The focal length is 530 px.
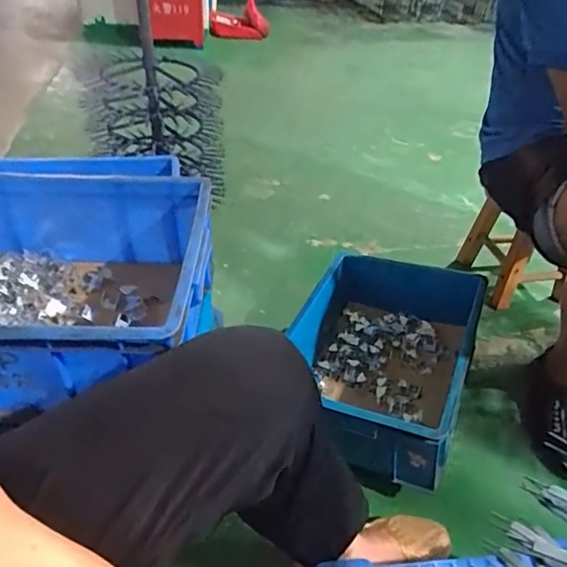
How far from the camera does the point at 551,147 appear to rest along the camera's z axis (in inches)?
30.59

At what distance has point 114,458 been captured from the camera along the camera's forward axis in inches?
14.95

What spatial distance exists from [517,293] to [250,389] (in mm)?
935

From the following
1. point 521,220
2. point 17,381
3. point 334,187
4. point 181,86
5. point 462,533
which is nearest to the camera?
point 17,381

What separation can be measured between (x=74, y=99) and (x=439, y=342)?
1698 millimetres

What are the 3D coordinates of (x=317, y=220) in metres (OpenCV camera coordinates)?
(0.095, -0.178, 1.475)

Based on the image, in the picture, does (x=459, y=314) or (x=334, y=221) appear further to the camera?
(x=334, y=221)

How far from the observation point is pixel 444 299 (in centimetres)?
100.4

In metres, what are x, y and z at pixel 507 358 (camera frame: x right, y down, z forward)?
(0.447, 0.149, 1.051)

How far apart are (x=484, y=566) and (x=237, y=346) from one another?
38.5cm

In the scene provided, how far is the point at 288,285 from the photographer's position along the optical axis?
1.29 meters

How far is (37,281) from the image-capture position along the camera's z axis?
73.7cm

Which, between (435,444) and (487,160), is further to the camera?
(487,160)

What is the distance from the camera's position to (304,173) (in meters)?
1.83

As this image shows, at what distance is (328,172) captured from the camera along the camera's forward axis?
1.80 metres

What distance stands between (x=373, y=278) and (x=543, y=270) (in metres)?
0.36

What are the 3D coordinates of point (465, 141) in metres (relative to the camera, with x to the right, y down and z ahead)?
(0.588, -0.460, 1.699)

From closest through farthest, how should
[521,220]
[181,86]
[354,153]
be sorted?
[521,220], [181,86], [354,153]

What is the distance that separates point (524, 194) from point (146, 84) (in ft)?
3.01

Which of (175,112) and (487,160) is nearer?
(487,160)

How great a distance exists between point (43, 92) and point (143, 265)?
1765mm

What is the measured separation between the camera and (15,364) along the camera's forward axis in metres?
0.54

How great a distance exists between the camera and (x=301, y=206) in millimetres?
1532
